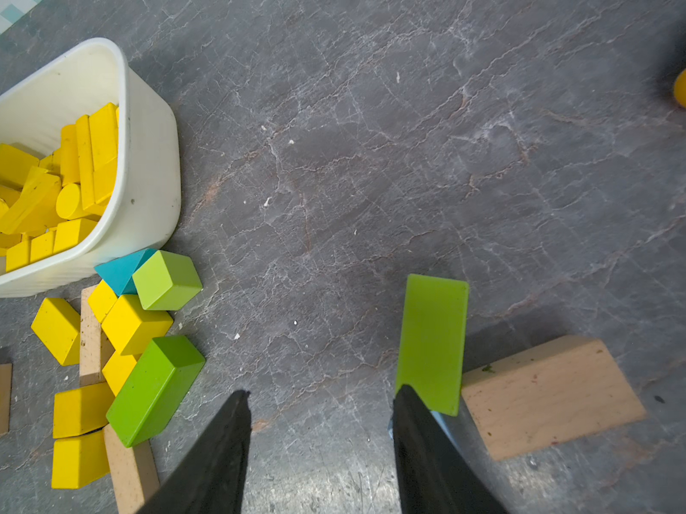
Now find how far the spot at (169, 184) is from the spot at (208, 415). (Unit: inches)
Around 6.5 in.
Tell me which of the spot at (133, 61) and the spot at (169, 184) sits nearer to the lens.
The spot at (169, 184).
i need the depth for the spot at (114, 478)
(Unit: inches)
Around 7.8 in.
Next, the distance between the spot at (564, 291) and the spot at (110, 258). (Unit: inches)
Around 11.7 in.
Quick check: how far is the spot at (133, 61) from the spot at (165, 390) in inches?
Around 12.5 in.
Which is further into the scene, the spot at (564, 291) or the spot at (110, 258)?
The spot at (110, 258).
